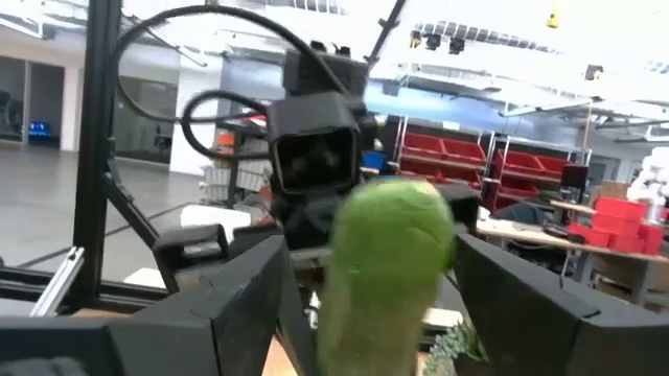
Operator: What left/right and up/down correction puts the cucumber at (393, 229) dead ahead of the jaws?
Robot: right 0.5 centimetres and up 1.3 centimetres
